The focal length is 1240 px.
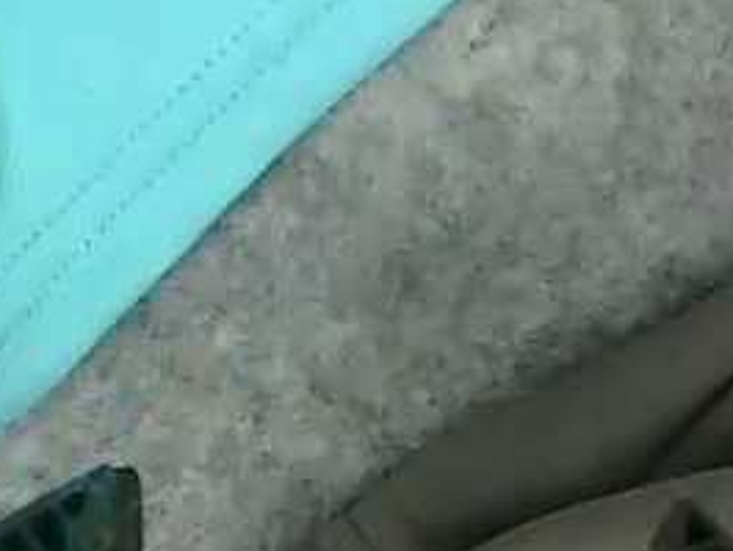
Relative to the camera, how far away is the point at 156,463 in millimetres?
209

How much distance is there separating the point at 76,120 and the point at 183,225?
2.4 cm

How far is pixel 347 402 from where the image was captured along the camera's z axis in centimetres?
21.6

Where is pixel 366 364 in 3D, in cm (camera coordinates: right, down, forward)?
(0.0, 1.5, 21.4)

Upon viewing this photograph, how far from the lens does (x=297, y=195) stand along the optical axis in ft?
0.663

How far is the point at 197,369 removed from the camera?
8.11 inches

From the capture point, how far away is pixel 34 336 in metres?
0.196

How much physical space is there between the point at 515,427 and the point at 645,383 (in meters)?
0.023

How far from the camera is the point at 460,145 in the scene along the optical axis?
0.207m

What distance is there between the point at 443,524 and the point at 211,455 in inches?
1.60

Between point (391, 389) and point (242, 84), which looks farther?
point (391, 389)

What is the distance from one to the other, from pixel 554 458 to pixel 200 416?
2.36 inches

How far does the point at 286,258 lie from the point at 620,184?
5.9cm

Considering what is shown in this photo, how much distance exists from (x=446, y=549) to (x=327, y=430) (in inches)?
1.12

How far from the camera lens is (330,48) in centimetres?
19.6

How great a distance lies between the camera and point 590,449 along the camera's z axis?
215 millimetres

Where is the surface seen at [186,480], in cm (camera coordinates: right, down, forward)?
(-3.1, 3.5, 21.1)

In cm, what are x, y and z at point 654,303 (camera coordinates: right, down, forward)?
(5.0, 0.5, 22.6)

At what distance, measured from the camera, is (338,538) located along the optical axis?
211mm
